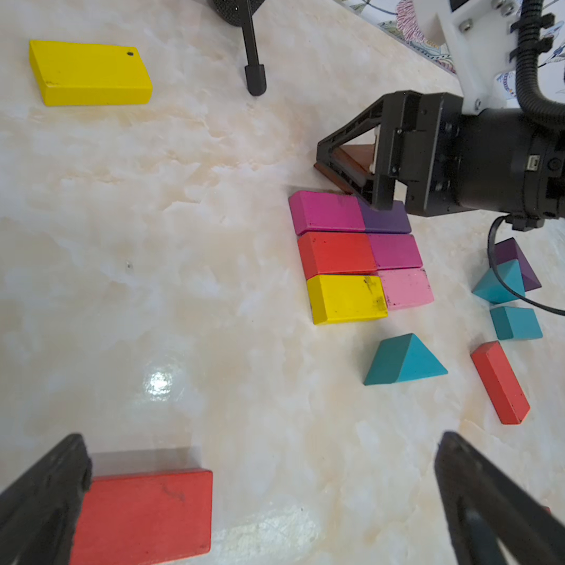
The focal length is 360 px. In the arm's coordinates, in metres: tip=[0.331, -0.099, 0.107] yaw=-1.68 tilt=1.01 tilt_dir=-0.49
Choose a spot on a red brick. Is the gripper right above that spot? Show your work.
Red brick: at (146, 516)
Going straight down, the gripper lands at: (161, 445)
Error right in the picture ≈ -0.006 m
Error up in the picture ≈ -0.025 m
Picture right, in the arm's axes = (cos(yaw), sin(yaw)) = (cos(-1.68), sin(-1.68)) = (-0.109, -0.994)
Picture up, in the arm's axes = (-sin(yaw), cos(yaw)) = (0.994, -0.109)
Move = error right × picture right + error up × picture up = -0.006 × (-0.109, -0.994) + (-0.025) × (0.994, -0.109) = (-0.024, 0.009) m
Goal = tip + move = (0.331, -0.099) + (-0.024, 0.009) = (0.307, -0.090) m
Length of the move = √((-0.024)² + 0.009²) = 0.026 m
Lined up (within 0.02 m)? 0.026 ≥ 0.02, so no
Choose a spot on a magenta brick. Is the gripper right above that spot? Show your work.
Magenta brick: at (326, 212)
Going straight down, the gripper lands at: (161, 445)
Error right in the picture ≈ 0.102 m
Error up in the picture ≈ 0.144 m
Picture right, in the arm's axes = (cos(yaw), sin(yaw)) = (cos(-1.68), sin(-1.68)) = (-0.109, -0.994)
Picture up, in the arm's axes = (-sin(yaw), cos(yaw)) = (0.994, -0.109)
Move = error right × picture right + error up × picture up = 0.102 × (-0.109, -0.994) + 0.144 × (0.994, -0.109) = (0.132, -0.117) m
Goal = tip + move = (0.331, -0.099) + (0.132, -0.117) = (0.463, -0.216) m
Length of the move = √(0.132² + (-0.117)²) = 0.176 m
Lined up (within 0.02 m)? 0.176 ≥ 0.02, so no
